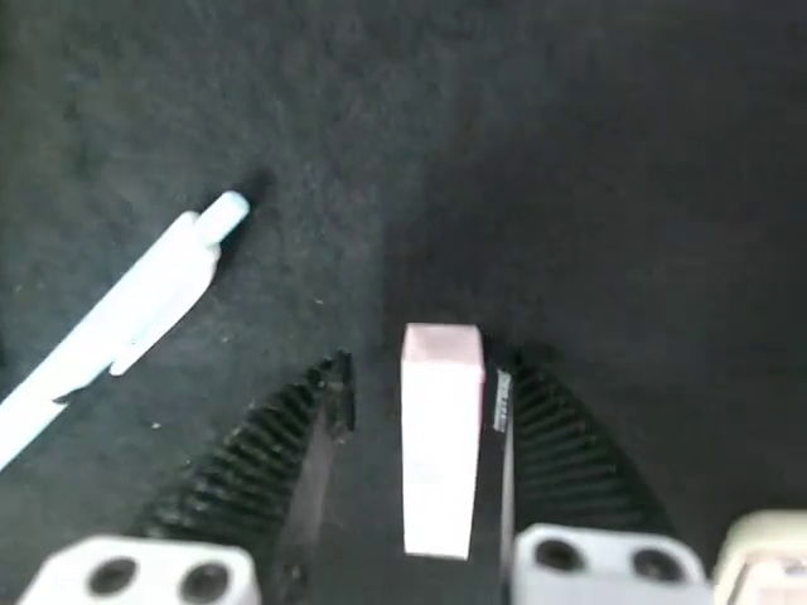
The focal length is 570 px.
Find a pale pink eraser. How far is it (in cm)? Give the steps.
Location: (443, 435)
Edge pixels: (402, 441), (478, 441)
Apparent size = 478 - 402 = 76 px
Actual size ≈ 1.6 cm
Depth = focal length * actual size / apparent size = 570 * 1.6 / 76 = 12.0 cm
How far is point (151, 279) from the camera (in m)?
0.122
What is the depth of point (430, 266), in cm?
11.7
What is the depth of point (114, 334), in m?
0.131
